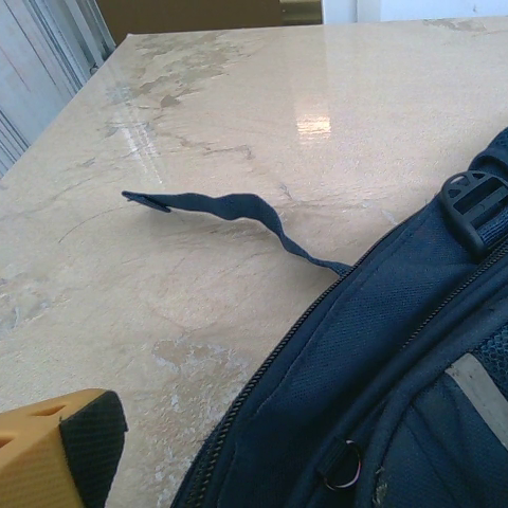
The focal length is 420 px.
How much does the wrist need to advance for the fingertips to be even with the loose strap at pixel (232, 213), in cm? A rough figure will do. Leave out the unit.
15

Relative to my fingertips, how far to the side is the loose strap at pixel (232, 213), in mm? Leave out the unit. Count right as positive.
-51

